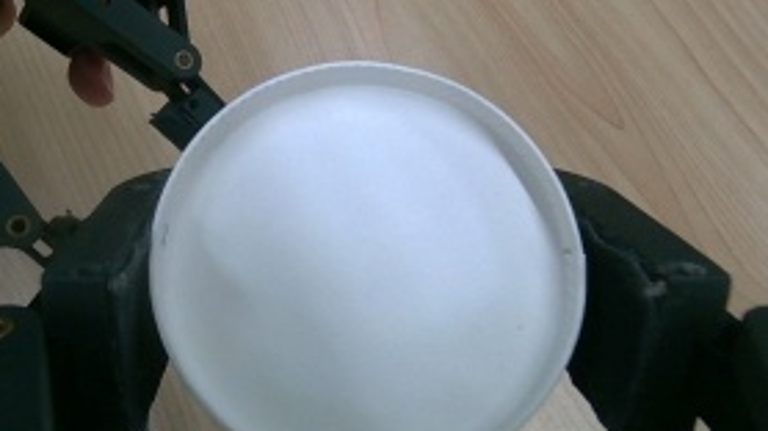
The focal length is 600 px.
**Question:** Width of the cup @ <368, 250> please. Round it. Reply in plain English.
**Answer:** The span of the cup @ <368, 250> from edge to edge is 5 centimeters.

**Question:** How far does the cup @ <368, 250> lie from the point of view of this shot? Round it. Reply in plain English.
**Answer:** Along the camera's viewing axis, the cup @ <368, 250> is 8 centimeters out.

